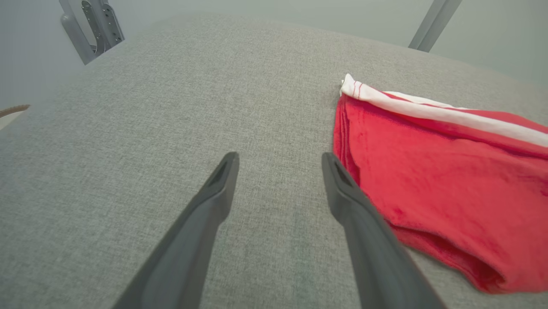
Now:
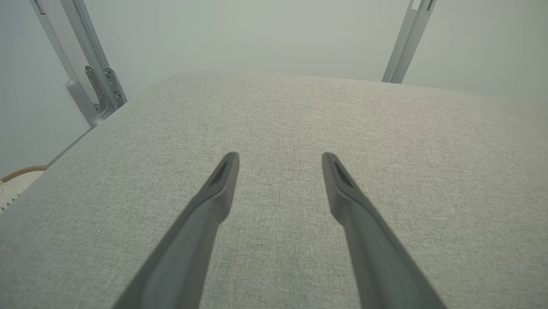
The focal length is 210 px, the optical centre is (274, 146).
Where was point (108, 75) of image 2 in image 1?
[106, 14]
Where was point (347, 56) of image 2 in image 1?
[374, 17]
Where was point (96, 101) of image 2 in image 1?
[93, 42]
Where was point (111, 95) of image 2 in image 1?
[109, 37]
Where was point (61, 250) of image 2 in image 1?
[43, 194]
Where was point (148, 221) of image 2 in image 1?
[146, 170]
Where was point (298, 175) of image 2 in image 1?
[321, 137]
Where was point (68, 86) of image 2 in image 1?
[63, 20]
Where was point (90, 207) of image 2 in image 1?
[79, 148]
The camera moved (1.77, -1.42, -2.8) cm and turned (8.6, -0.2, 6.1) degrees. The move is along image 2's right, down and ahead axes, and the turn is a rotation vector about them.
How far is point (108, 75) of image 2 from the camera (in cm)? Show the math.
Match in image 1: (106, 14)
Lens distortion: too large to triangulate
Depth: about 75.1 cm
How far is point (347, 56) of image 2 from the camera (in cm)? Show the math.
Match in image 1: (374, 17)
Lens distortion: small
Without the rotation = (374, 17) rotated by (-8.6, 0.2, -6.1) degrees = (355, 48)
Shift in x = 355 - 347 = 8 px, too small to triangulate
Depth: about 66.2 cm
